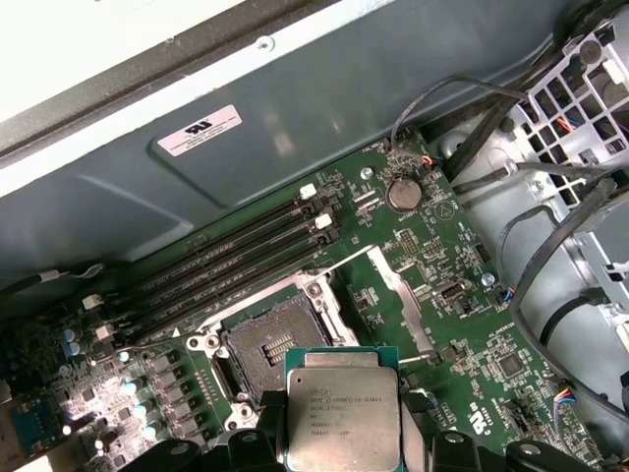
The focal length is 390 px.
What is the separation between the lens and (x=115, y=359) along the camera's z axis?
0.799ft

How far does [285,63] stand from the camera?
0.130 m

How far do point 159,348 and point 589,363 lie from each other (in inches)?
10.71

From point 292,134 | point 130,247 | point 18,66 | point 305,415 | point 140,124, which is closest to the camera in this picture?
point 140,124

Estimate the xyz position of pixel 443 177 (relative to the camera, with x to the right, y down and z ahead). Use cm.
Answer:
(8.3, -4.1, 25.0)

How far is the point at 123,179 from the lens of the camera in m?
0.152

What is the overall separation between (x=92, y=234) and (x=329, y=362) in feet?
0.429

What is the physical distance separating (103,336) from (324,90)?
188 millimetres

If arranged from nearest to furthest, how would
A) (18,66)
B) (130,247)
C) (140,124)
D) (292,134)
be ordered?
(140,124)
(292,134)
(130,247)
(18,66)

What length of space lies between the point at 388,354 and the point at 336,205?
0.122 meters

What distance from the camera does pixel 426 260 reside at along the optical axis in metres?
0.244

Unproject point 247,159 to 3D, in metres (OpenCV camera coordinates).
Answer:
(-0.033, -0.040, 0.190)

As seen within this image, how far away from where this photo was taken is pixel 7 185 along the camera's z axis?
103 millimetres

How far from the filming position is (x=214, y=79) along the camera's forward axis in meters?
0.104

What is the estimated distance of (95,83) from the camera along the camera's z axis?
104mm

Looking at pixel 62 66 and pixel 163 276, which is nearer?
pixel 163 276

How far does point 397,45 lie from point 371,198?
10.7 cm

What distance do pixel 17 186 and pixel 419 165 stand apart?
21.1 cm

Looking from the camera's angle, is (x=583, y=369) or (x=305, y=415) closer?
(x=305, y=415)

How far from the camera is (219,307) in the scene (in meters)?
0.245

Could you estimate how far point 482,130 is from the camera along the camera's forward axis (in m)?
0.258

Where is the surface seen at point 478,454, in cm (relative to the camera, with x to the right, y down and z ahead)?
(4.2, 5.5, 9.9)
